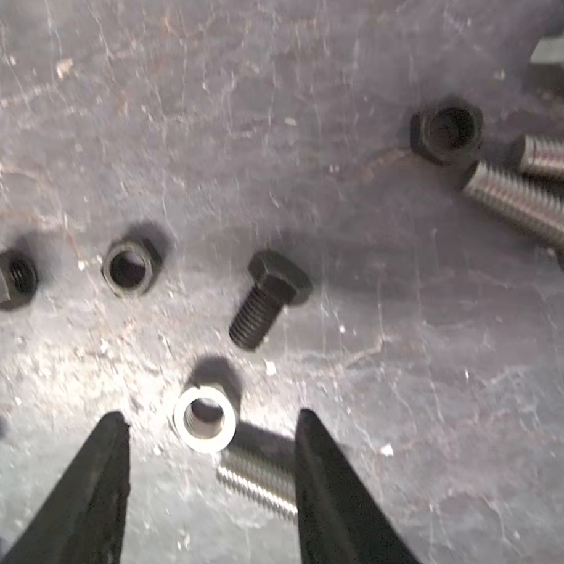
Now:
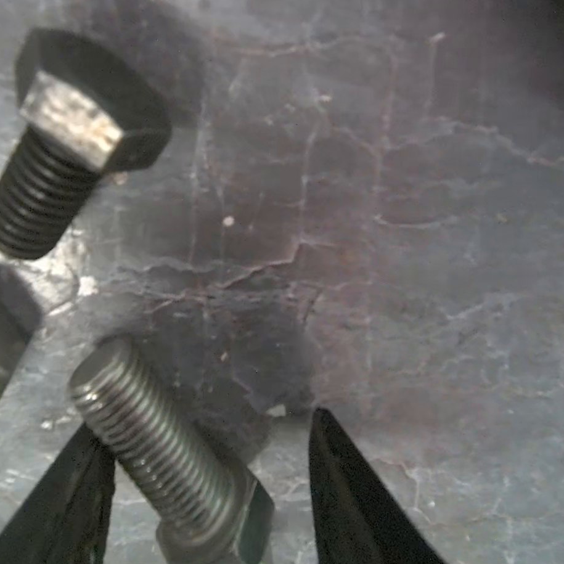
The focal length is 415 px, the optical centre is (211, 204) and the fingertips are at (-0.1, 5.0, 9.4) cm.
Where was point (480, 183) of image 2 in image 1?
[479, 301]
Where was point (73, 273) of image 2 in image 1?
[263, 362]
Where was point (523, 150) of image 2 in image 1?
[500, 281]
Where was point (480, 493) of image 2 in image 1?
[553, 527]
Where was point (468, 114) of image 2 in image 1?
[461, 265]
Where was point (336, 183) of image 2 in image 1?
[396, 306]
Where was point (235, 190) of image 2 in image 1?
[344, 313]
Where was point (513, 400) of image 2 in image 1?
[552, 445]
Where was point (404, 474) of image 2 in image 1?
[486, 505]
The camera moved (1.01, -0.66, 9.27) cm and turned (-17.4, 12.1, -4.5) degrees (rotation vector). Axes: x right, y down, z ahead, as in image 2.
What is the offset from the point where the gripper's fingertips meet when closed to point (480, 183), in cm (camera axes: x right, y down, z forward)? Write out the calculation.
Match in image 1: (479, 301)
Lens distortion: small
With the camera's turn undone = (479, 301) rotated by (17.4, -12.1, 4.5) degrees = (360, 185)
Parallax in x = 360 - 480 = -120 px
Pixels from centre = 360 - 211 = 149 px
Depth = (focal length × move right - pixels from centre × move ahead) / parallax = (415 × 1.01 - 149 × 9.27) / (-120) = (419.15 - 1381.23) / (-120) = -962.08 / (-120) = 8.0 cm
Right of the camera = (x - centre x) × depth / focal length = (480 - 211) × 8.0 / 415 = 5.2 cm
Down from the camera = (y - centre y) × depth / focal length = (183 - 204) × 8.0 / 415 = -0.4 cm
Offset = (right, down, depth) - fingertips = (5.2, -0.4, 8.0) - (-0.1, 5.0, 9.4) = (5.3, -5.4, -1.4) cm
Between the fingers? no
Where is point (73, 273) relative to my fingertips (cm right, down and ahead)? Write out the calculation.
Match in image 1: (263, 362)
Lens distortion: small
With the camera's turn undone = (263, 362) rotated by (17.4, -12.1, 4.5) degrees = (167, 229)
Parallax in x = 167 - 73 = 94 px
Pixels from centre = 167 - 211 = -44 px
Depth = (focal length × move right - pixels from centre × move ahead) / parallax = (415 × 1.01 - (-44) × 9.27) / 94 = (419.15 - (-407.88)) / 94 = 827.03 / 94 = 8.8 cm
Right of the camera = (x - centre x) × depth / focal length = (73 - 211) × 8.8 / 415 = -2.9 cm
Down from the camera = (y - centre y) × depth / focal length = (273 - 204) × 8.8 / 415 = 1.5 cm
Offset = (right, down, depth) - fingertips = (-2.9, 1.5, 8.8) - (-0.1, 5.0, 9.4) = (-2.8, -3.5, -0.6) cm
Between the fingers? no
